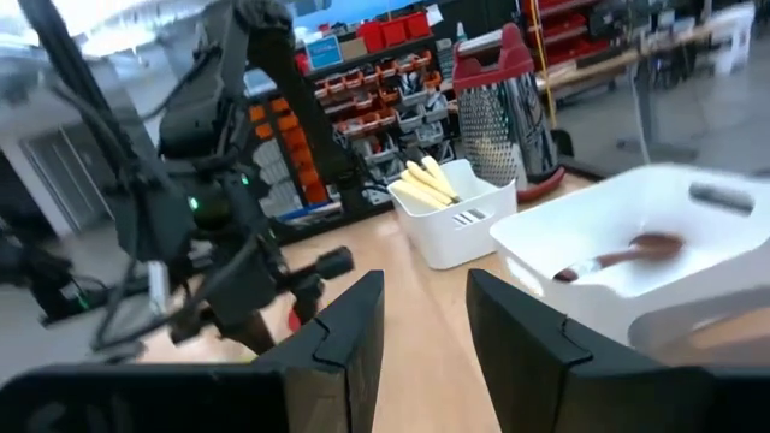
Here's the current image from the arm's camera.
end effector to the wooden spoon axial (mm): 252
left/right shift for the wooden spoon (mm): 253 right
